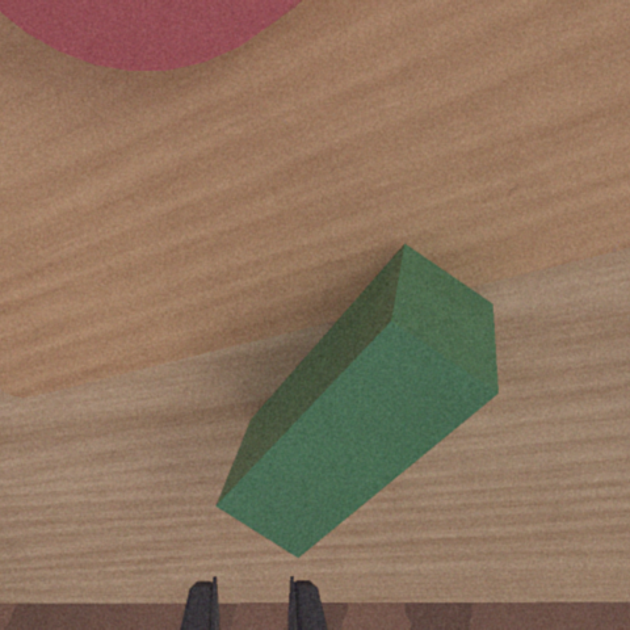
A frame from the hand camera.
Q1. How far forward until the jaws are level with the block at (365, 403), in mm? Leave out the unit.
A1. 61

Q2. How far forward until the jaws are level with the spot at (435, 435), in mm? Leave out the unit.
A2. 56

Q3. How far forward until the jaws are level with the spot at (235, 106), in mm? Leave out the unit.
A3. 118

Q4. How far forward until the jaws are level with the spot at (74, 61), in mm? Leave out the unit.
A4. 131

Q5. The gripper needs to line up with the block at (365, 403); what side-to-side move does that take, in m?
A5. right 0.029

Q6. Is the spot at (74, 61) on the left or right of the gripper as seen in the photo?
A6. left

